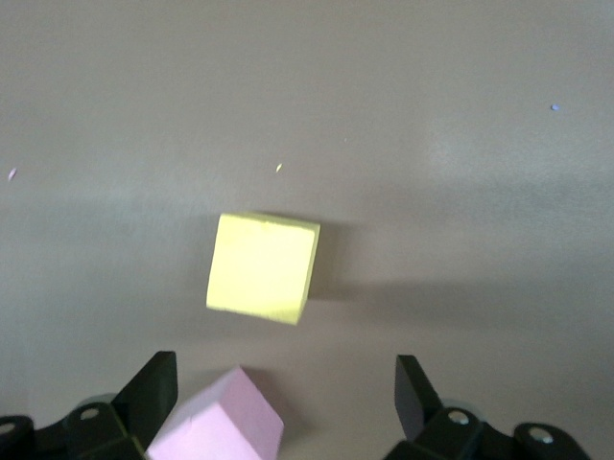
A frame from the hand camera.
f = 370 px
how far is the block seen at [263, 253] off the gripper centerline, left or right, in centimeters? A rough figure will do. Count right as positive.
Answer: -2
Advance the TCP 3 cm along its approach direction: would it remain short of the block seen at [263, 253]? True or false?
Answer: true
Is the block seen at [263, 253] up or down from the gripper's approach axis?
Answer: up
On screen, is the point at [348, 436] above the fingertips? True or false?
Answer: false
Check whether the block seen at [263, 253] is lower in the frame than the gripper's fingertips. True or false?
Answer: false
